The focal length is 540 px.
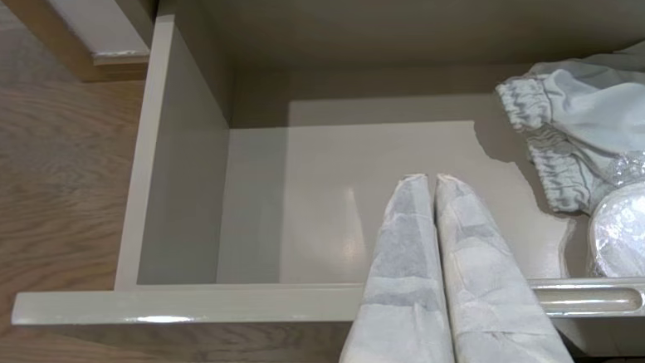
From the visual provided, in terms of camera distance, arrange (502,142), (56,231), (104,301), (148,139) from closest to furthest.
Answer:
(104,301) → (148,139) → (502,142) → (56,231)

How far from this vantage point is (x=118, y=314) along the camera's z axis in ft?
1.074

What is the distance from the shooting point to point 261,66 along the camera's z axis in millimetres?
609

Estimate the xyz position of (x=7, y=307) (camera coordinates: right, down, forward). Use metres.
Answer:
(-0.547, 0.223, 0.992)

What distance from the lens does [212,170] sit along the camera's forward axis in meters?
0.532

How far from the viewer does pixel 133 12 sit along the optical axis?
457 millimetres

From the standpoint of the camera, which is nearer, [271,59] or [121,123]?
[271,59]

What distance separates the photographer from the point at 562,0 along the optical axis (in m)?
0.465

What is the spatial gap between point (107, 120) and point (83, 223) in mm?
214

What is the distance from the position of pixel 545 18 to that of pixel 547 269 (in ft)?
0.770

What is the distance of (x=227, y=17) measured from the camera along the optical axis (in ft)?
1.713

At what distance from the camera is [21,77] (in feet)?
3.954

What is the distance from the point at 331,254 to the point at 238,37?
0.763 feet

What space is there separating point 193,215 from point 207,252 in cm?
4.5

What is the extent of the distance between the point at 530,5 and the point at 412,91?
149 millimetres

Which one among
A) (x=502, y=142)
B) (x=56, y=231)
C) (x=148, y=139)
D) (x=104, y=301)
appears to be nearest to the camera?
(x=104, y=301)

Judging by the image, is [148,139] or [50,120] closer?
[148,139]

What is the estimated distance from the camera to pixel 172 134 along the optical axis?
445mm

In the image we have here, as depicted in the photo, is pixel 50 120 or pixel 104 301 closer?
pixel 104 301

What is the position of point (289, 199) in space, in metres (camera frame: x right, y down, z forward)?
(-0.032, 0.019, 0.552)

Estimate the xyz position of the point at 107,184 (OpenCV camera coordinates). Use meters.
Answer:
(-0.400, 0.009, 1.066)

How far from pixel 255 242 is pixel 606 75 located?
37.7 cm

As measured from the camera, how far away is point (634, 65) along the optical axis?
20.16 inches
